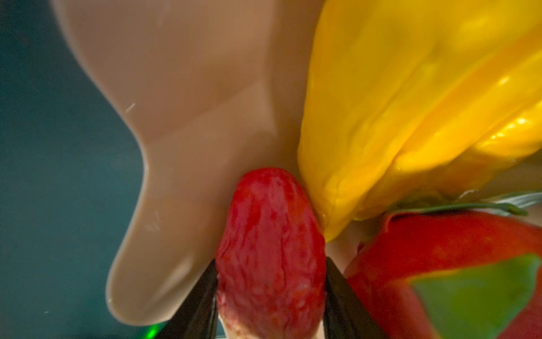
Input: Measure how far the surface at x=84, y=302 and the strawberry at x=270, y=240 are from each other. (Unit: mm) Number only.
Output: 234
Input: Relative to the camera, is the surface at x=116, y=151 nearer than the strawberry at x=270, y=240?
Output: No.
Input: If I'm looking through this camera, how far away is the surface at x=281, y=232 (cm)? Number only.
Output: 7.3
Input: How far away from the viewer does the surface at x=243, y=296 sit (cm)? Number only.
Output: 6.9
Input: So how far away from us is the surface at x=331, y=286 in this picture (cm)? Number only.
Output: 6.7
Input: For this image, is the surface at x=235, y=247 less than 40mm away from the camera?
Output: No.
